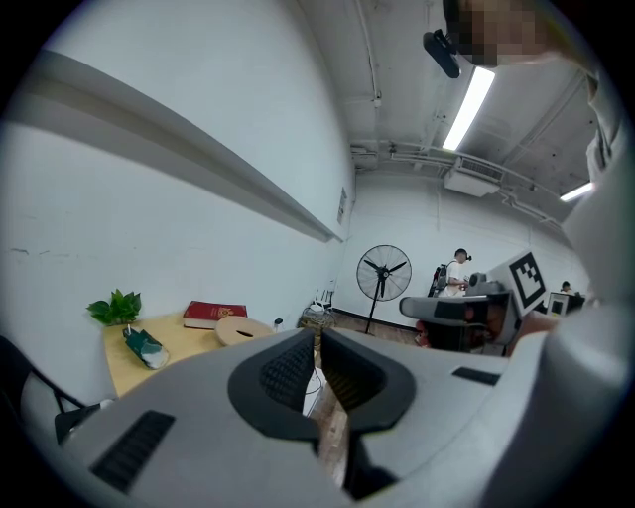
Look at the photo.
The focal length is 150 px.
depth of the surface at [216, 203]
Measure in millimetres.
Roughly 669 mm.
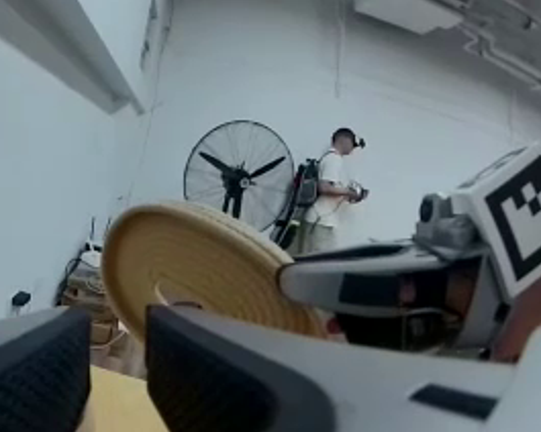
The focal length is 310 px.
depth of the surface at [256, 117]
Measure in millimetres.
Roughly 3084 mm.
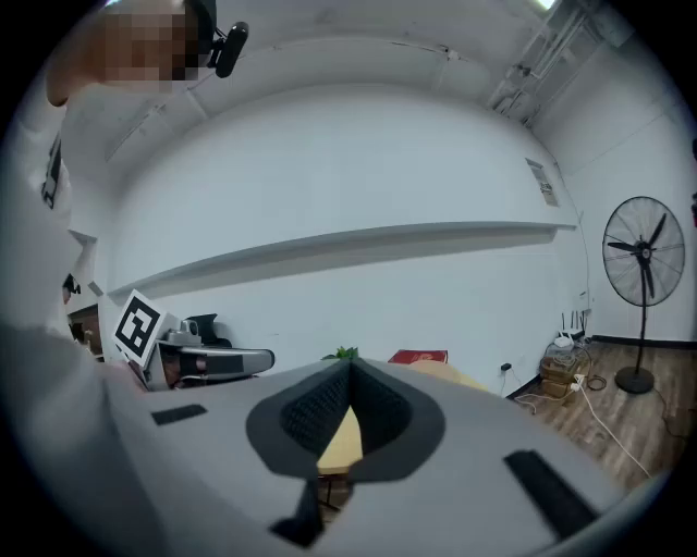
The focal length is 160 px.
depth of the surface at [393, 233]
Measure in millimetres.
Roughly 970 mm.
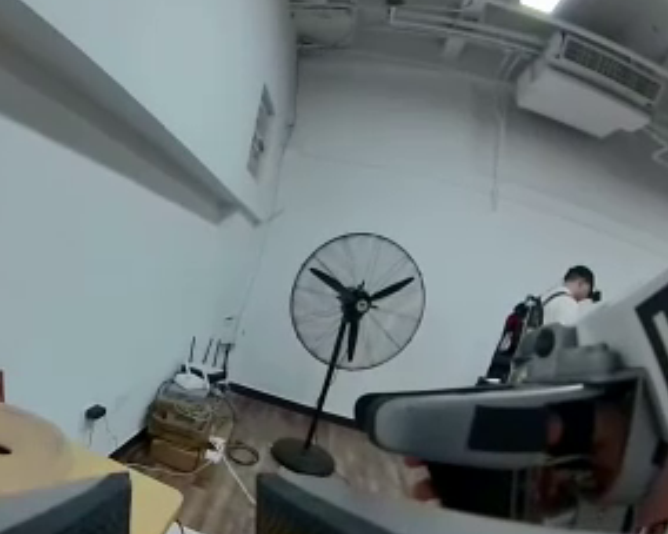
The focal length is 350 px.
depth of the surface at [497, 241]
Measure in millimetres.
Roughly 3259 mm.
